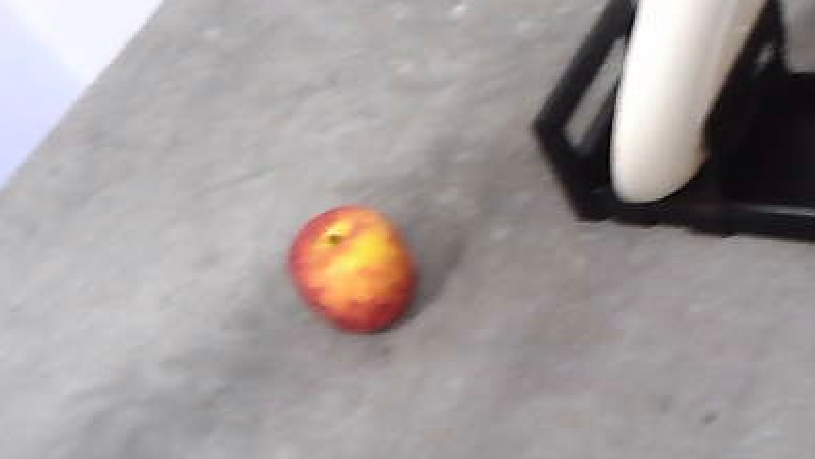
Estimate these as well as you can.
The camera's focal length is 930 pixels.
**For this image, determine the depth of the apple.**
The apple sits 54.2 centimetres from the camera.

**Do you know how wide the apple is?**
For the apple, the width is 6.8 centimetres.

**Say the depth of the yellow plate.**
The yellow plate sits 40.9 centimetres from the camera.

